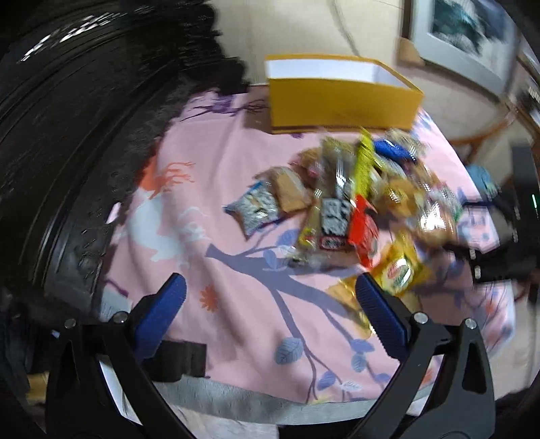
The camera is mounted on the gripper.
[request] Depth estimate for the surface at [385, 207], please. (Unit: millimetres) Tell me briefly.
[reply] Looks like 236 mm.
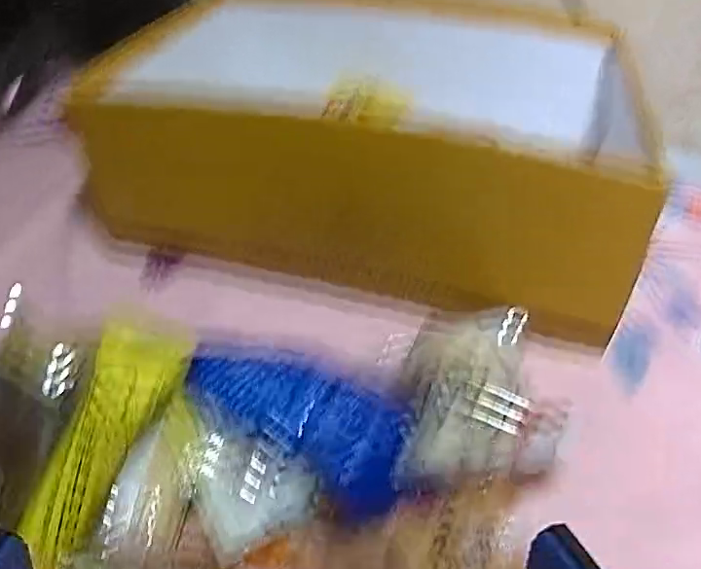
[request] Depth estimate for the surface at [506, 338], please. (Unit: millimetres) Tell me briefly.
[reply] Looks like 290 mm.
